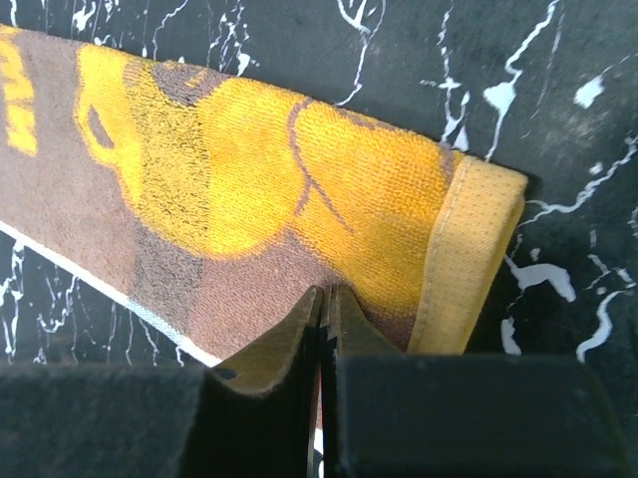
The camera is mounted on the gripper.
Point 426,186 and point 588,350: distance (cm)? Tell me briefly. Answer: I get 6.1 cm.
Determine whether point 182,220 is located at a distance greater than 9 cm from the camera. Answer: yes
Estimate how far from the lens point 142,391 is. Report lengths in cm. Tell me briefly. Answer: It's about 3.3 cm away.
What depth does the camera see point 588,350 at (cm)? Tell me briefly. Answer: Around 10.8 cm.
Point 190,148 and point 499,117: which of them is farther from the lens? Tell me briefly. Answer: point 190,148
